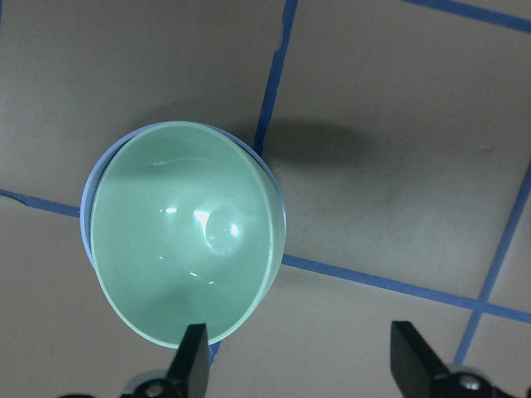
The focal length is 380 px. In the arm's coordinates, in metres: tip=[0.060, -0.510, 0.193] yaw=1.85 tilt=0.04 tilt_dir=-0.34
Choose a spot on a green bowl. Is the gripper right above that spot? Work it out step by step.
Green bowl: pixel (183, 231)
Going straight down, the gripper lands at: (287, 233)
Gap right in the picture ≈ -0.091 m
Gap up in the picture ≈ 0.006 m
Picture right, in the arm's axes = (cos(yaw), sin(yaw)) = (cos(1.85), sin(1.85)) = (-0.276, 0.961)
Picture up, in the arm's axes = (-sin(yaw), cos(yaw)) = (-0.961, -0.276)
Move = gap right × picture right + gap up × picture up = -0.091 × (-0.276, 0.961) + 0.006 × (-0.961, -0.276) = (0.019, -0.089) m
Target = tip + move = (0.060, -0.510) + (0.019, -0.089) = (0.079, -0.599) m
Length of the move = √(0.019² + (-0.089)²) = 0.091 m
Lined up (within 0.02 m)? 0.091 ≥ 0.02, so no
